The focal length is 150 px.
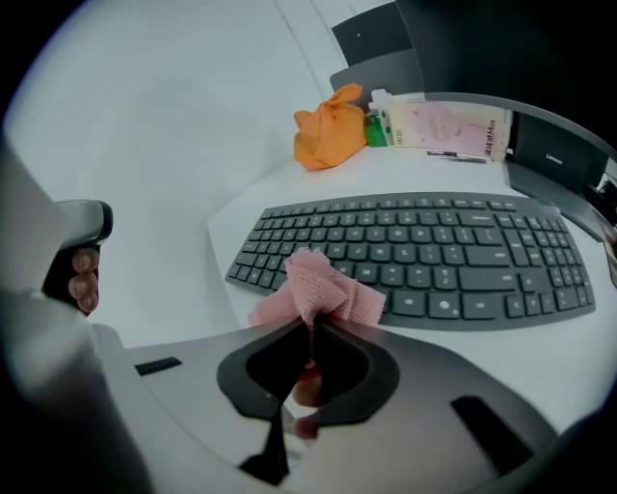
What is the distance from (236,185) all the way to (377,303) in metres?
0.616

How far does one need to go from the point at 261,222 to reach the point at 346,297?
0.561 ft

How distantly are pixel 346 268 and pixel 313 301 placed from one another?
0.039m

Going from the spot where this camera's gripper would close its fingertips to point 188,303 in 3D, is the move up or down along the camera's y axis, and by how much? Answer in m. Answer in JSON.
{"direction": "down", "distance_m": 0.212}

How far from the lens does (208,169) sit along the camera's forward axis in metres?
0.438

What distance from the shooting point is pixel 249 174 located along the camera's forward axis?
1.769 feet

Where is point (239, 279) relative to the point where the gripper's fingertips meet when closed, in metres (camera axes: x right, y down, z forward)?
(-0.078, -0.012, 0.056)

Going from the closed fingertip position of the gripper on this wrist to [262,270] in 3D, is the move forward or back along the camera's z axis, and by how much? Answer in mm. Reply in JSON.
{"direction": "forward", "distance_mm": 49}

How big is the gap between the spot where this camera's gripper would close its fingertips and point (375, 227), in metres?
0.099

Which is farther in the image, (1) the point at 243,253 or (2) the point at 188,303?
(2) the point at 188,303

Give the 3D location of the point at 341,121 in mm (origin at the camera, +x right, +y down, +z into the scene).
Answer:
(82, -326, 310)

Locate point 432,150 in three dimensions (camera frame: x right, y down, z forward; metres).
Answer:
(0.272, -0.211, 0.235)

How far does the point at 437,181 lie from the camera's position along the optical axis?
0.171 m

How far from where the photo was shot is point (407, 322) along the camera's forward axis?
7.8 centimetres

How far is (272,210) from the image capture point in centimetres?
22.6

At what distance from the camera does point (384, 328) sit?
83mm

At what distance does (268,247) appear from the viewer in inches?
6.89

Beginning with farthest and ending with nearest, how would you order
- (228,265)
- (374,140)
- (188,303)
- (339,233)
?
(188,303), (374,140), (228,265), (339,233)

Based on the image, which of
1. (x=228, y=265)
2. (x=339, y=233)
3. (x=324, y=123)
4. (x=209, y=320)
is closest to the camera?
(x=339, y=233)

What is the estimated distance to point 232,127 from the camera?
42.9 cm

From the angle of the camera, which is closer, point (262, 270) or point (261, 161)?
point (262, 270)

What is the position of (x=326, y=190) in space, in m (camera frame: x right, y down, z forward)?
(0.030, -0.105, 0.267)

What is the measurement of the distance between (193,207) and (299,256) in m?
0.564

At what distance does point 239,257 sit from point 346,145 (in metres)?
0.359

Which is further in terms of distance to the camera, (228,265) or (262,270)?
(228,265)

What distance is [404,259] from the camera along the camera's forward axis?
9.9cm

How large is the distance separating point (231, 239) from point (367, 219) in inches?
10.16
